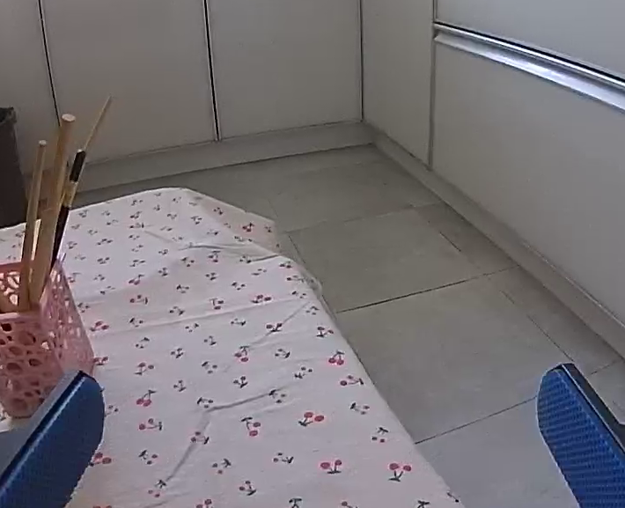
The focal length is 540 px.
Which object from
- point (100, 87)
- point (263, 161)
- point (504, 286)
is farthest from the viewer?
point (263, 161)

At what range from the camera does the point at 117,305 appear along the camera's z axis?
1.578 feet

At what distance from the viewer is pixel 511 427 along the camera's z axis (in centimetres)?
65.8

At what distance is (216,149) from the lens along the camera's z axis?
4.584 feet

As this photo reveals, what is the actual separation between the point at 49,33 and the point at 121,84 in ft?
0.740

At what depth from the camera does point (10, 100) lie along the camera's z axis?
1.145 metres

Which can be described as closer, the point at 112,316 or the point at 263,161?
the point at 112,316

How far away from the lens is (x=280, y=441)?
0.352 metres

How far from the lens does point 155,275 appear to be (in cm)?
51.9

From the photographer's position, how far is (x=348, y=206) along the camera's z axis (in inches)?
48.17

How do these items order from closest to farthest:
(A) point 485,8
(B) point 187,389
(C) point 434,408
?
(B) point 187,389 < (C) point 434,408 < (A) point 485,8

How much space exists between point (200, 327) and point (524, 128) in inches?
24.21

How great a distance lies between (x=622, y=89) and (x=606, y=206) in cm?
16.5

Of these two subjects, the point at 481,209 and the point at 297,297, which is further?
the point at 481,209

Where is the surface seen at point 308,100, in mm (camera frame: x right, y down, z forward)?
(-11, -405, 1401)

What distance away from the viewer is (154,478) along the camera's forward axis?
1.066 feet

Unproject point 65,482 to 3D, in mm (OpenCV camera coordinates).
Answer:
(-47, 44, 89)

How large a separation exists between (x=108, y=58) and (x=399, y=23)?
689 millimetres

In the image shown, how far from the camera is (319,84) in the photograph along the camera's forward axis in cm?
138.4

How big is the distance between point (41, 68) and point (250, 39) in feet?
1.715

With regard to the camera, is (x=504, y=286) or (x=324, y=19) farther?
(x=324, y=19)

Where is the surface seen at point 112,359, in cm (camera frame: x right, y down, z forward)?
(-16.6, 8.9, 42.6)
